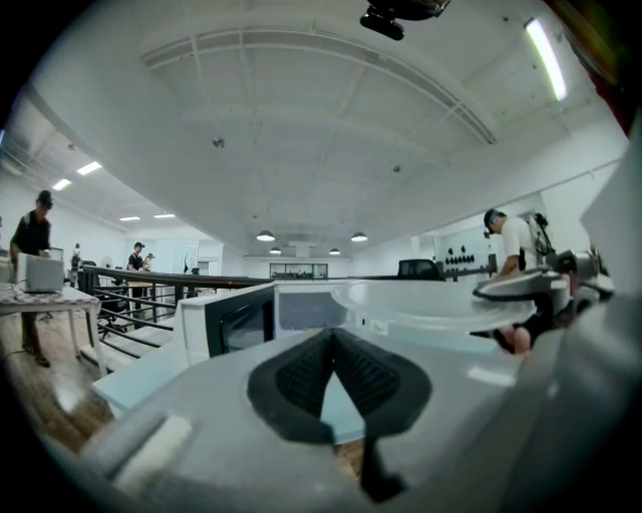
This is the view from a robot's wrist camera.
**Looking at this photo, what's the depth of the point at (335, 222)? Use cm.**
about 523.5cm

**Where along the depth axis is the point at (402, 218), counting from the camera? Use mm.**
about 3979mm

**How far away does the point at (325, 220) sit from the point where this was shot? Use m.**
about 5.106m

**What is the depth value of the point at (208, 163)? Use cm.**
about 235.0cm

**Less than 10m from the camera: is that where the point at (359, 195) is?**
yes

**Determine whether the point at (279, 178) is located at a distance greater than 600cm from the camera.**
no

